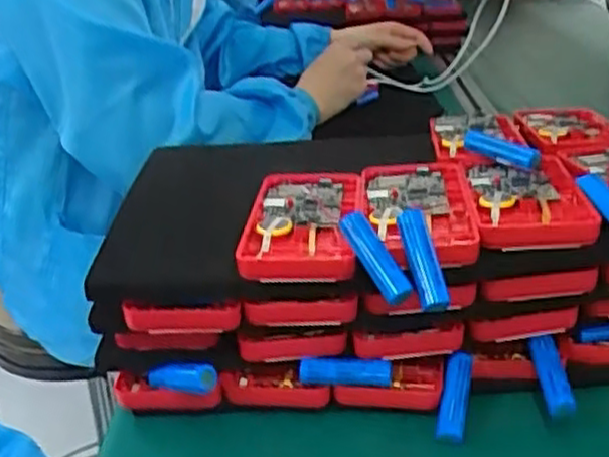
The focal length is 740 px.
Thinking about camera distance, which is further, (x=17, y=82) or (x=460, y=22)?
(x=460, y=22)

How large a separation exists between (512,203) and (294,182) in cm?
13.7

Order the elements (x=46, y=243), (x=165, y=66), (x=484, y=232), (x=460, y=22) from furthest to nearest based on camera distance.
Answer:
(x=460, y=22) → (x=46, y=243) → (x=165, y=66) → (x=484, y=232)

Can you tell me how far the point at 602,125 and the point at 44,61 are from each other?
20.08 inches

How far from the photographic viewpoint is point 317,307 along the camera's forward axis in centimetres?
39.3

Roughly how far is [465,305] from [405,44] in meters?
0.75

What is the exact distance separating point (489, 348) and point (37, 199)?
59.3cm

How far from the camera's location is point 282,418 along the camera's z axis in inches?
16.88

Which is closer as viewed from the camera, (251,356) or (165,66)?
(251,356)

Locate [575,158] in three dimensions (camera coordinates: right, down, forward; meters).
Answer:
(0.176, -0.045, 0.484)

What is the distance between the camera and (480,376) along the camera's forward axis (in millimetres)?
440

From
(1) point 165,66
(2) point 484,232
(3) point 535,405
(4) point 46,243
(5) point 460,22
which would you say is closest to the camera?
(2) point 484,232

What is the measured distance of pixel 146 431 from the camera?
0.44 meters

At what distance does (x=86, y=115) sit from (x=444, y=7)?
0.71 m

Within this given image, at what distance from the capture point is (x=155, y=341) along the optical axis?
0.42m

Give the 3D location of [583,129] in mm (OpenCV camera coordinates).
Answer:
(208, -74, 555)

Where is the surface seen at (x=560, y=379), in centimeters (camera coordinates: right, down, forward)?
(13.8, 8.2, 40.1)

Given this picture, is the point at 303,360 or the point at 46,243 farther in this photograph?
the point at 46,243

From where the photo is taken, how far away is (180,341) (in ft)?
1.37

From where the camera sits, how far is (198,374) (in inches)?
15.94

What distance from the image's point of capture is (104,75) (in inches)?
27.71

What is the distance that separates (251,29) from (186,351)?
76.1 centimetres

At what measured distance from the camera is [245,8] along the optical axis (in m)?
1.40
